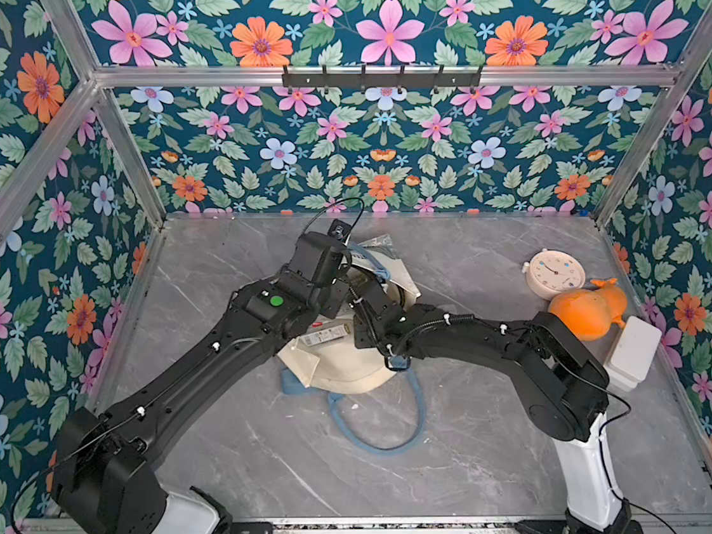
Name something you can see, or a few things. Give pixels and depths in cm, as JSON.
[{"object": "black hook rail", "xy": [325, 81], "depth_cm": 94.0}]
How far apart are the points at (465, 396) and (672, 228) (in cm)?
57.8
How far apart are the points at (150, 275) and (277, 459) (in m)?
0.567
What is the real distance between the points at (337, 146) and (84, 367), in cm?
73.3
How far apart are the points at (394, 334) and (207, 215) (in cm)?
74.6
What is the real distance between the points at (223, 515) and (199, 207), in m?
0.822
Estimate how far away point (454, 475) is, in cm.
83.3
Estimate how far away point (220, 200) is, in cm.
123.5
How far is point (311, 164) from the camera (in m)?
1.155
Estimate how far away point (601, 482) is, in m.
0.603
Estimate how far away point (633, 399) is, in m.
0.915
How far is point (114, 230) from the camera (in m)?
1.091
